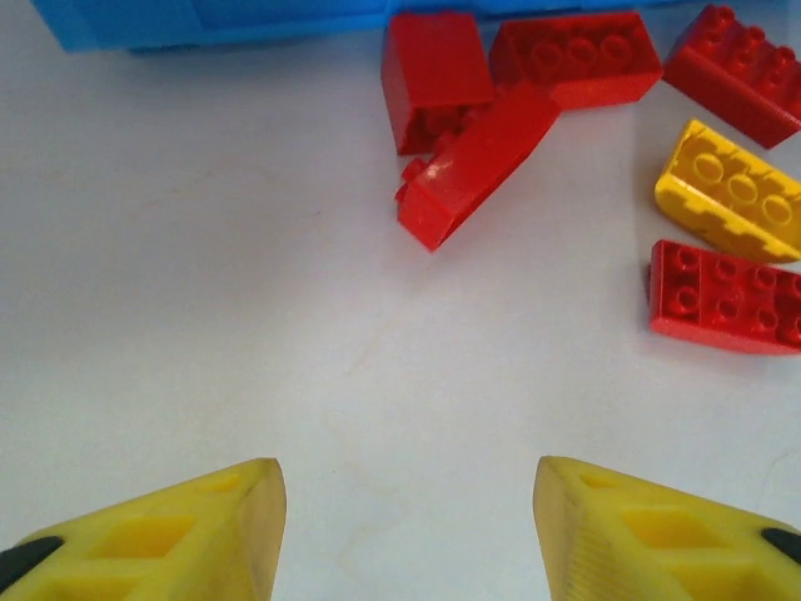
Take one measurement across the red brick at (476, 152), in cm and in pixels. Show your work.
Actual size ≈ 6.9 cm
Edge pixels: (403, 226), (541, 89)
Apparent size = √((541 − 403)² + (226 − 89)²) = 194 px
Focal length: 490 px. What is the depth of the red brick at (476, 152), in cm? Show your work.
Distance = focal length × actual size / apparent size = 490 × 6.9 / 194 = 17.4 cm
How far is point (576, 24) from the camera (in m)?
0.20
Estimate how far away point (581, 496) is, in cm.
7.3
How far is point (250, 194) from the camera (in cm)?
18.1
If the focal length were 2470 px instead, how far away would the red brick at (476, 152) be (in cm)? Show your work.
Distance = focal length × actual size / apparent size = 2470 × 6.9 / 194 = 87.9 cm
